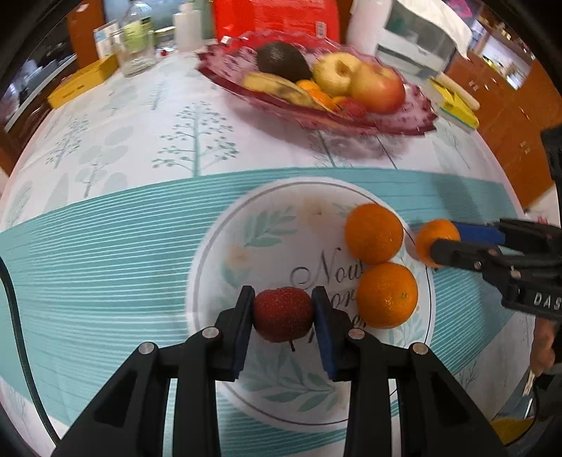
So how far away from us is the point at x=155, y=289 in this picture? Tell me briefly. It's 0.133 m away.
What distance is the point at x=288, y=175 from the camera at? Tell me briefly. About 0.184 m.
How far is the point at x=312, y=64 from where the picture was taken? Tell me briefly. 0.253 m.
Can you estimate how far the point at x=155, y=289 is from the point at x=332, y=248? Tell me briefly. I get 0.135 m.
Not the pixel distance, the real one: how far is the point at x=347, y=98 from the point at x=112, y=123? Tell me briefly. Roughly 0.298 m.
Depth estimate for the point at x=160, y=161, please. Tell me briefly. The camera is 0.176 m from the point at x=160, y=161.
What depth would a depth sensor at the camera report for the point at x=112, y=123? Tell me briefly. Maybe 0.196 m.
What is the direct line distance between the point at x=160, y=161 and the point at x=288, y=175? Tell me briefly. My estimate is 0.124 m.
